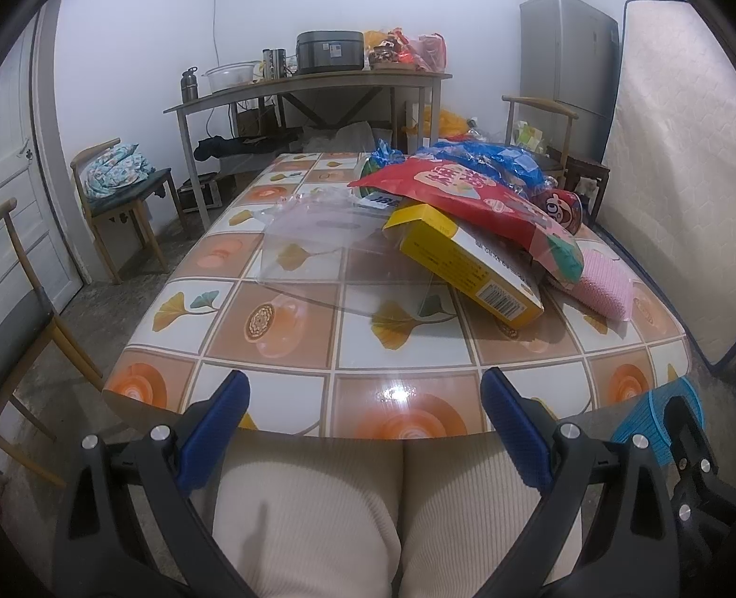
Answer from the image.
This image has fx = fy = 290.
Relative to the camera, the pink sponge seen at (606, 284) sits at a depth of 21 cm.
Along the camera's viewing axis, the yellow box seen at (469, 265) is 19 cm out.
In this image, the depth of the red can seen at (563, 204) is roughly 30 cm.
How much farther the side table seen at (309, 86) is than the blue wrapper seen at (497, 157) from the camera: 57 cm.
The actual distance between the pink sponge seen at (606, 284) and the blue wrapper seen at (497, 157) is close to 20 cm.
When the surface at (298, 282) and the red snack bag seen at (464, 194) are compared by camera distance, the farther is the surface at (298, 282).
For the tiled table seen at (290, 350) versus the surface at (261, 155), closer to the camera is the tiled table seen at (290, 350).
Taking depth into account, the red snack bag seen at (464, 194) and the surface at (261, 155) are 129 cm apart.
